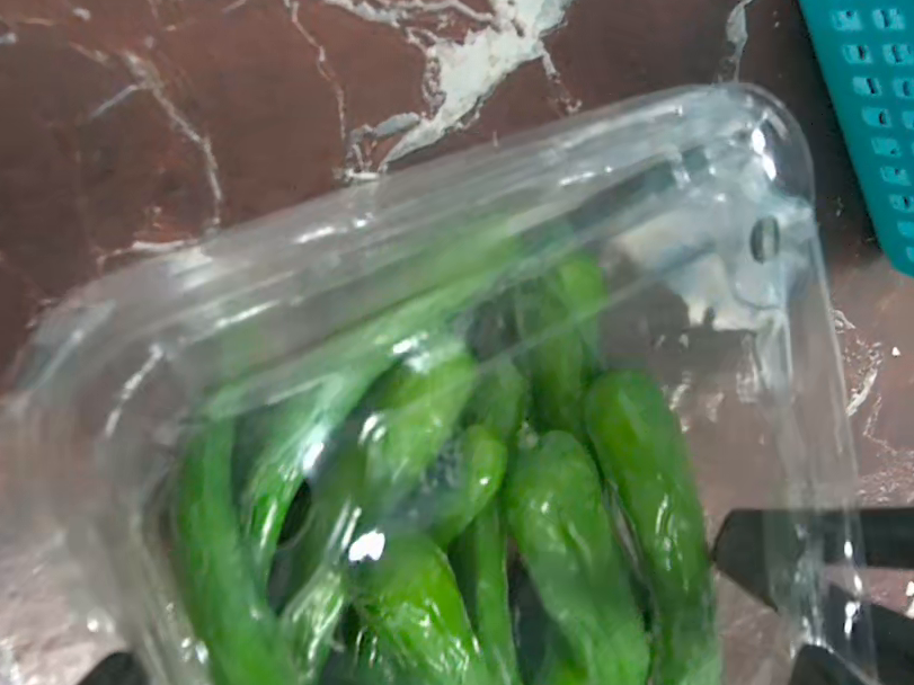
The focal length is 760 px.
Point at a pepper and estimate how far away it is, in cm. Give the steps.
Position in the image: (559, 523)
Opposite edges: (535, 589), (624, 560)
Size in pixels = √((624 − 535)² + (589 − 560)²) = 94 px
True size ≈ 1.9 cm
Depth = focal length × true size ÷ size in pixels = 760 × 1.9 ÷ 94 = 15.4 cm
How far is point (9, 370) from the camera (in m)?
0.129
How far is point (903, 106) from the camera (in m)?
0.223
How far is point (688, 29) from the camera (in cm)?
21.3
